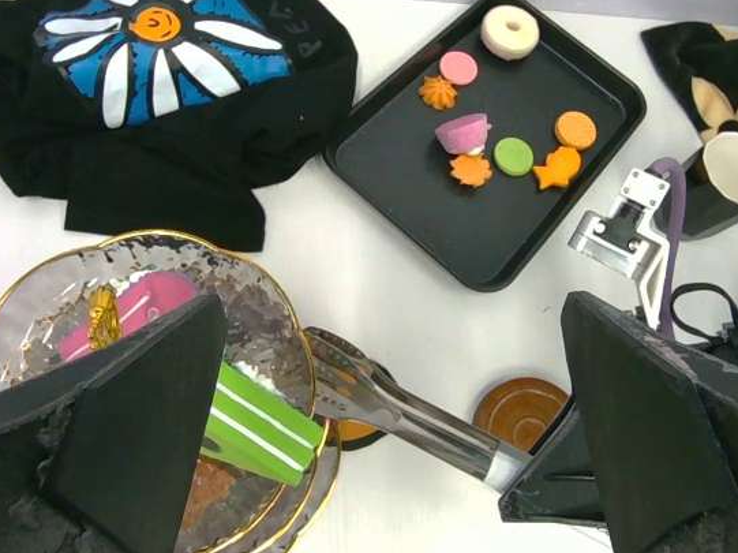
Viewing this image upside down (turned, not mirrored), which side of the pink pastry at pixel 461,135 is the blue-white flower at pixel 156,49 on, left or right?
right
Reading the image line by line, starting at the top like a page of text, which of the pink pastry or the blue-white flower at pixel 156,49 comes earlier?
the blue-white flower
In OpenGL-style texture coordinates with v = 0 at the bottom of the image, which has the greater v, the pink pastry or the blue-white flower at pixel 156,49?
the blue-white flower
Suppose the robot picks up the pink pastry, then the blue-white flower at pixel 156,49. Which way does its hand move between the picks, right or left?
left
